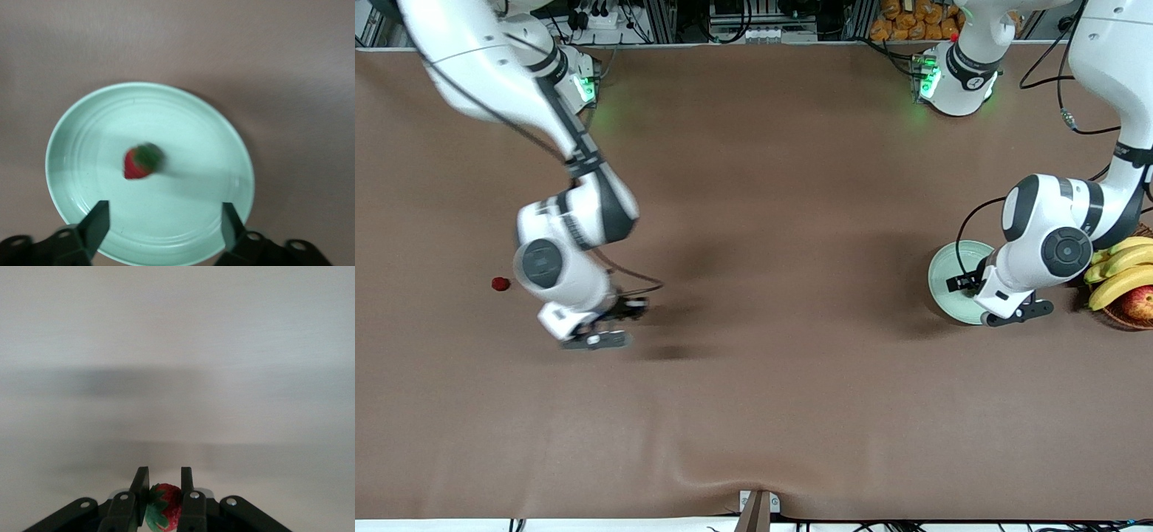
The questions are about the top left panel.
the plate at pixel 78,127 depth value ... 0.20 meters
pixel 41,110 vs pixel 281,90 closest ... Pixel 281,90
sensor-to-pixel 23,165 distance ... 0.24 meters
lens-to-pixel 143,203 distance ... 0.23 meters
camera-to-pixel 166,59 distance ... 0.19 meters
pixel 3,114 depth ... 0.22 meters
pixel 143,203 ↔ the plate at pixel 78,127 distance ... 0.11 meters
